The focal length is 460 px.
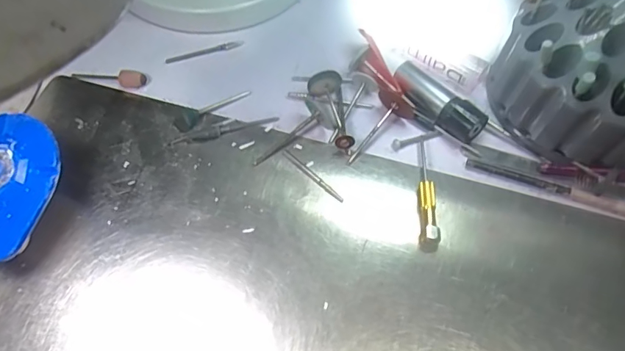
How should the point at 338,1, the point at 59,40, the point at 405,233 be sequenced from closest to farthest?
1. the point at 59,40
2. the point at 405,233
3. the point at 338,1

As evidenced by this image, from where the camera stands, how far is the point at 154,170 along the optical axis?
24.6cm

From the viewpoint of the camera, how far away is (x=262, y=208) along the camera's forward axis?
23.8cm

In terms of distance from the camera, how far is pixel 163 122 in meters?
0.262

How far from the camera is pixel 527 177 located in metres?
0.250

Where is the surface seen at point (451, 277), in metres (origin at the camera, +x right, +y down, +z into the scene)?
(0.068, 0.050, 0.223)

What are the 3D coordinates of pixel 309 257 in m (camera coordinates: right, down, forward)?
(-0.002, 0.040, 0.226)

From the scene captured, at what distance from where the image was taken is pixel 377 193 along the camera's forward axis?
0.805 ft

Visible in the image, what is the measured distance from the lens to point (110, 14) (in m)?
0.082

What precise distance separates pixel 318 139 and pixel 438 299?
107 mm

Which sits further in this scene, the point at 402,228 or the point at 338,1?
the point at 338,1

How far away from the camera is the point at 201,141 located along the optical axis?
0.256m

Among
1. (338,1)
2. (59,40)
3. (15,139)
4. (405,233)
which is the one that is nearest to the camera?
(59,40)

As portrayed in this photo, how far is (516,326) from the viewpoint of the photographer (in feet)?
0.699

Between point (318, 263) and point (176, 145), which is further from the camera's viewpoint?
point (176, 145)

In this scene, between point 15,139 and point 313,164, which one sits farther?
point 313,164

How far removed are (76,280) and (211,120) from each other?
10.8 centimetres

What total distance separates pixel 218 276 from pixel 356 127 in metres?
0.113

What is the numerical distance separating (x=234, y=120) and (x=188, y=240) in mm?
75

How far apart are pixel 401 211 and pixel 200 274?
0.348 feet

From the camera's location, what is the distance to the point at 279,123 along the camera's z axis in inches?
10.48

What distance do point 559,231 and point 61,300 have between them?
24.5cm

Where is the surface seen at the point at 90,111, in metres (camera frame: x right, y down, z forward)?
(-0.126, -0.036, 0.262)
